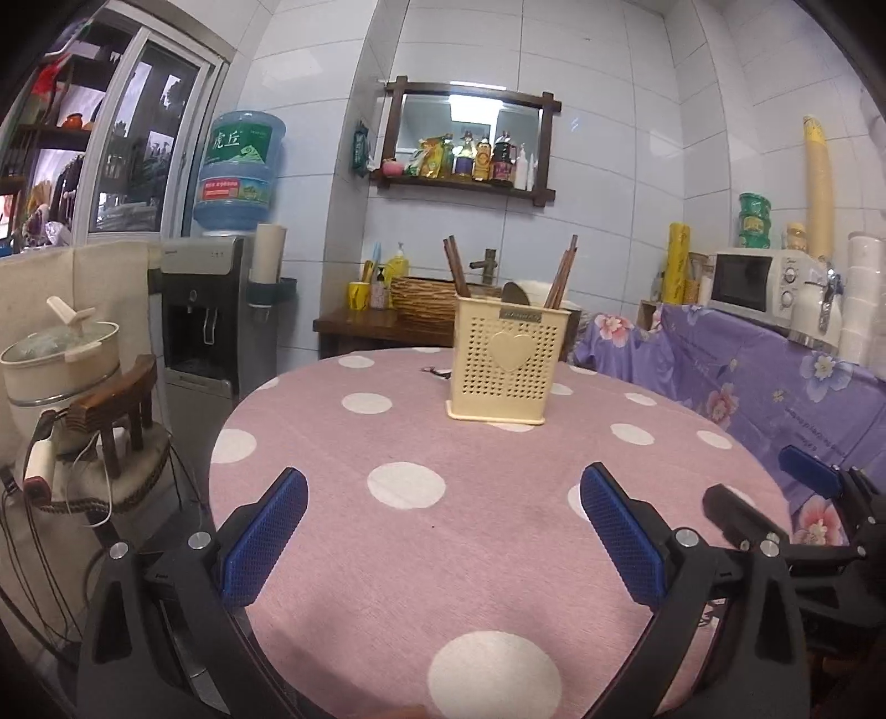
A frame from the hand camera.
Q1. In the camera's frame, what displacement brings the pink polka-dot cloth at pixel (438, 530) to where the cream perforated utensil holder at pixel (505, 353) is? Give left/right, up/down and forward/back.
A) left 8.0 cm, then up 14.2 cm, then forward 17.5 cm
B) right 8.0 cm, then down 14.2 cm, then forward 17.5 cm
C) left 8.0 cm, then down 14.2 cm, then forward 17.5 cm
D) right 8.0 cm, then up 14.2 cm, then forward 17.5 cm
A1. D)

Q2. Is the cream perforated utensil holder at pixel (505, 353) narrow enough for a 7 cm grip?
A) Yes
B) No
A2. B)

Q3. For moving the pink polka-dot cloth at pixel (438, 530) to the wicker basket at pixel (422, 300), state the direction in the image: up or down.
A) down
B) up
A3. B)

Q4. If the robot picked up the pink polka-dot cloth at pixel (438, 530) and carried it to the wicker basket at pixel (422, 300), would that object end up farther from the camera or closer to it than where it started?
A) farther
B) closer
A4. A)

